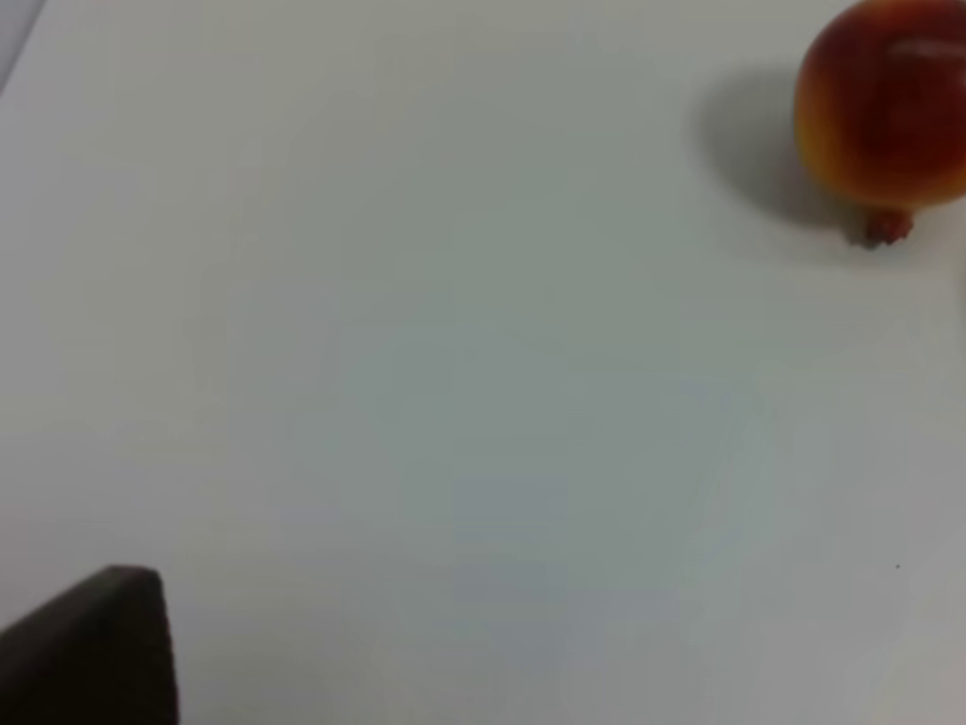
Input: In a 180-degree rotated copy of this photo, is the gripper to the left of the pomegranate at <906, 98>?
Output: no
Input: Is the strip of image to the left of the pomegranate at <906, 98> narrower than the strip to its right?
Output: no
